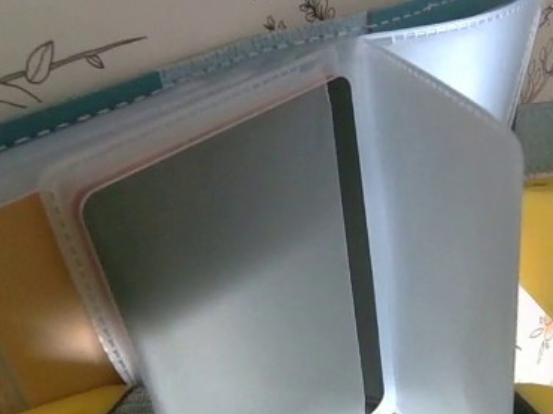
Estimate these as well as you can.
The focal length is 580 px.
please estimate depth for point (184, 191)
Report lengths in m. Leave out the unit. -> 0.092
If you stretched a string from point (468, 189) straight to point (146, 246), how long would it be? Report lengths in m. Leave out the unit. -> 0.049
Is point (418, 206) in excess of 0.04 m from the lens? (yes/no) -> yes
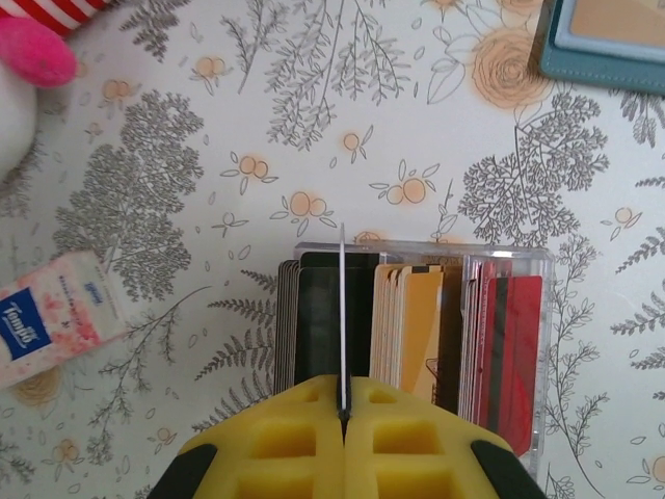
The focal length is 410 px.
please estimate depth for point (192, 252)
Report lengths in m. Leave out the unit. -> 0.231
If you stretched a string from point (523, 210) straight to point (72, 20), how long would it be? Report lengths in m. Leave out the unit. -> 0.255
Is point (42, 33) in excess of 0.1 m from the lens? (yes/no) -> yes
